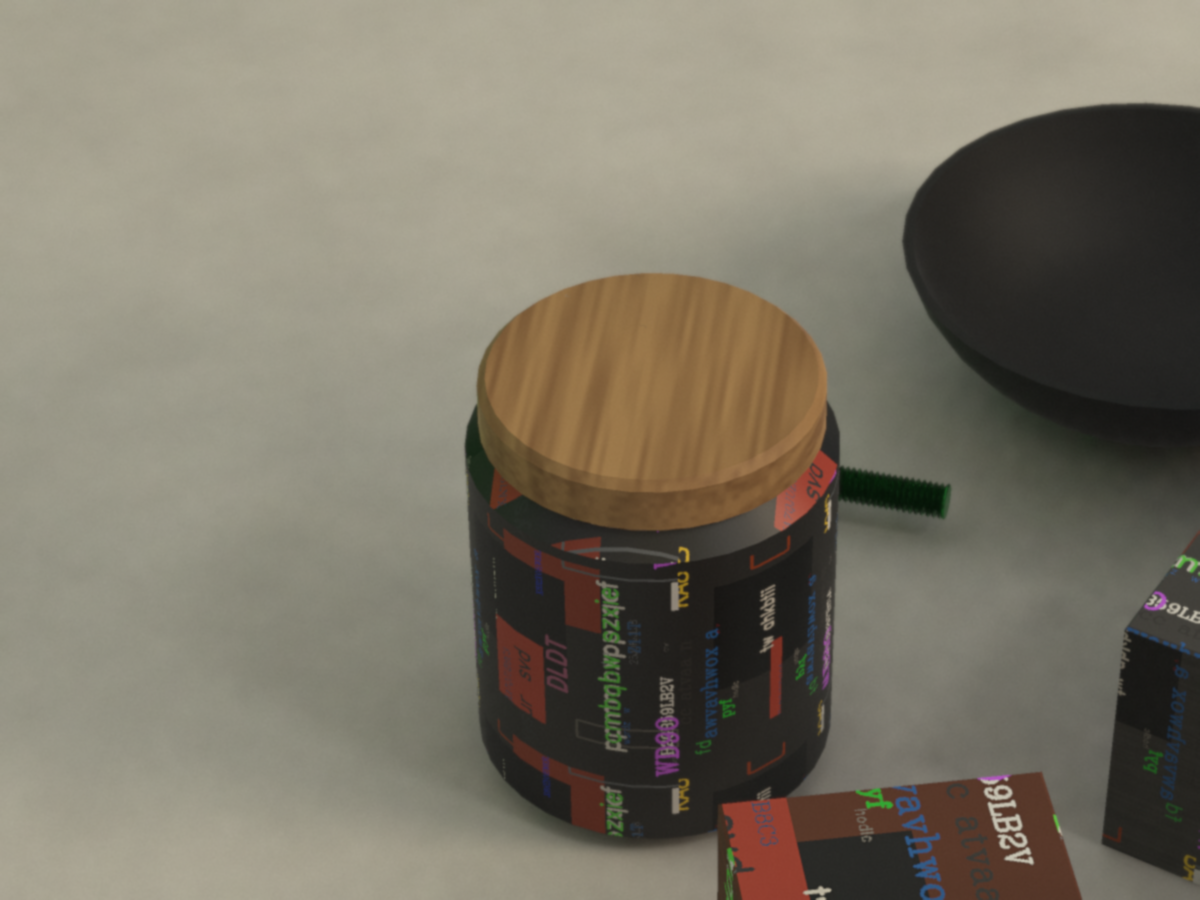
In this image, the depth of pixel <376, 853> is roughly eighty-three centimetres.
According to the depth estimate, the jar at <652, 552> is seventy-seven centimetres from the camera.
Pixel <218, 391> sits ninety-seven centimetres from the camera.
